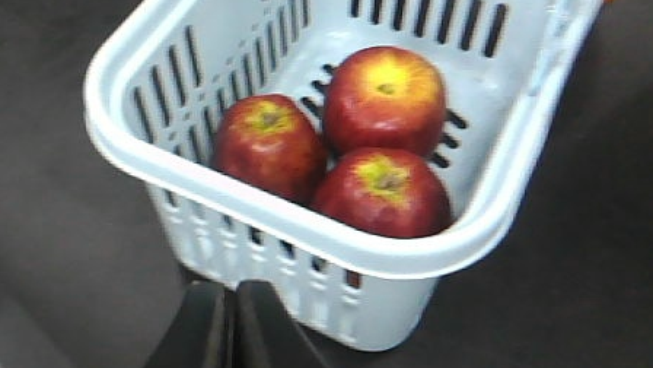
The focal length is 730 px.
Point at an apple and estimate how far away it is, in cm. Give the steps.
Pixel: (382, 192)
Opposite edges: (330, 172), (449, 212)
Size in the image = √((449 − 330)² + (212 − 172)²) = 126 px
Actual size ≈ 6.2 cm
Distance from the camera = focal length × actual size / size in the image = 730 × 6.2 / 126 = 35.9 cm
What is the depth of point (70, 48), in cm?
56.6
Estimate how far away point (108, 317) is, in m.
0.410
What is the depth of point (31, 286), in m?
0.427
